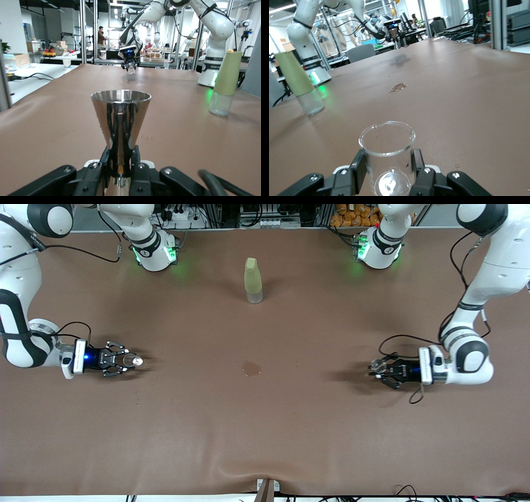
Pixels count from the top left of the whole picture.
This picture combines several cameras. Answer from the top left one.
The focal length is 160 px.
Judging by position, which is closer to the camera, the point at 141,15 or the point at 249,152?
the point at 249,152

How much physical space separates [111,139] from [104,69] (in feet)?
4.529

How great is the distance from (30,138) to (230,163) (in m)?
0.485

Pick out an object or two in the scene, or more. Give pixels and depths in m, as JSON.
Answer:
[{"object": "jigger", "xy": [120, 114], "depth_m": 0.101}]

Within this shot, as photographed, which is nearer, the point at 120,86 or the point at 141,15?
the point at 120,86

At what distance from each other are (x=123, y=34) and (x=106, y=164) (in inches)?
45.01

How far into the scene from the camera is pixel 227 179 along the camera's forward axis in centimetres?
31.1

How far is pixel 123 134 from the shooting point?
4.26 inches

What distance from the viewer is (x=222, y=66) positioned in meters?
0.571

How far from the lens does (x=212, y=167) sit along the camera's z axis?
340 mm

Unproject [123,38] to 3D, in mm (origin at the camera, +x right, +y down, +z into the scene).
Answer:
(-64, -446, 1143)

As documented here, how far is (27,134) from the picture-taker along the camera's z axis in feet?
1.345

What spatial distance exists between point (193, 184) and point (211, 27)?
3.264 ft

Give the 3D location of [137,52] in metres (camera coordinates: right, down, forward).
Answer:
(0.042, -0.338, 1.122)

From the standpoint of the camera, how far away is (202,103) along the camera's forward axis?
28.56 inches

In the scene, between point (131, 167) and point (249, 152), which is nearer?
point (131, 167)

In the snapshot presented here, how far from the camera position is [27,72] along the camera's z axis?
45.22 inches

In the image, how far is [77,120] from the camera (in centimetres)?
50.2
